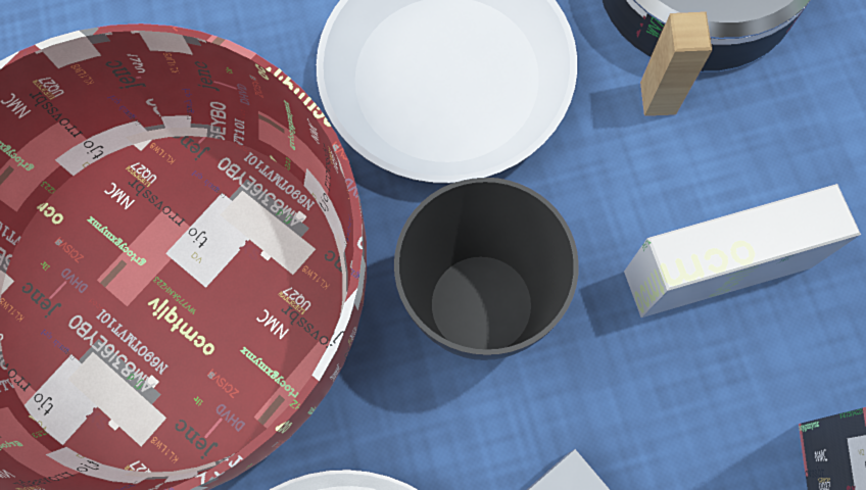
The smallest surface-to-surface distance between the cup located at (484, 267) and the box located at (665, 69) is 7.5 cm.
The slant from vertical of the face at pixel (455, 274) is 90 deg.
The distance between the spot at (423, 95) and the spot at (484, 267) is 7.8 cm.
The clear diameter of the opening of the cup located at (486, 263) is 5.6 cm.
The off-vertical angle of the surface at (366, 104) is 89 deg.
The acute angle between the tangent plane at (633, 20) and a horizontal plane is 90 deg.
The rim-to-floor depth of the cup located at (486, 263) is 5.7 cm.
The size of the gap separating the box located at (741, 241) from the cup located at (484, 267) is 2.9 cm.
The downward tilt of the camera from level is 73 deg.
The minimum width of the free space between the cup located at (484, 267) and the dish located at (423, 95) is 2.1 cm.
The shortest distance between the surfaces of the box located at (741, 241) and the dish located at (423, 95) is 5.6 cm.
